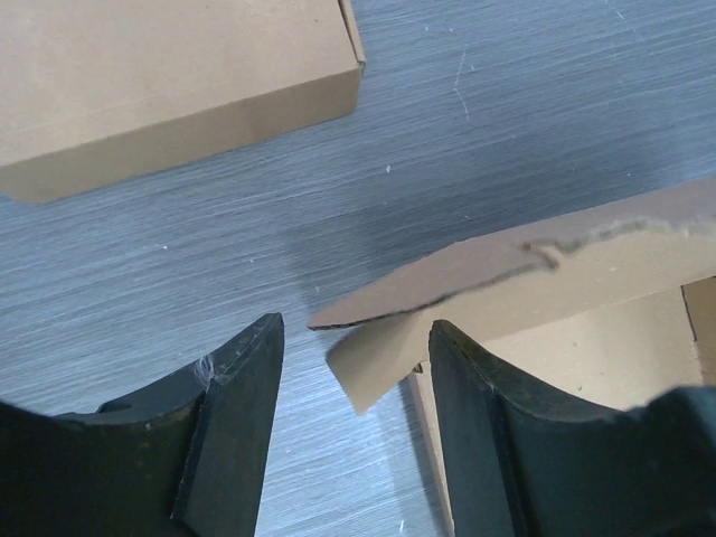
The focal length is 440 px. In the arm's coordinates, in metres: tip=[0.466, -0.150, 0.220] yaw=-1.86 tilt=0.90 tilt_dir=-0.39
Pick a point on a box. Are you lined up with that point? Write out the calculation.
Box: pixel (118, 90)
Spot straight below the gripper: (321, 293)
Offset right in the picture ≈ -0.130 m
Offset up in the picture ≈ 0.129 m
Picture right, in the arm's axes = (cos(yaw), sin(yaw)) = (cos(-1.86), sin(-1.86)) = (-0.285, -0.958)
Picture up, in the arm's axes = (-sin(yaw), cos(yaw)) = (0.958, -0.285)
Move = offset right · picture right + offset up · picture up = -0.130 · (-0.285, -0.958) + 0.129 · (0.958, -0.285) = (0.161, 0.088) m
Target = tip + move = (0.466, -0.150) + (0.161, 0.088) = (0.627, -0.062) m
Length of the move = √(0.161² + 0.088²) = 0.183 m
Lined up (within 0.02 m)? 0.183 ≥ 0.02, so no
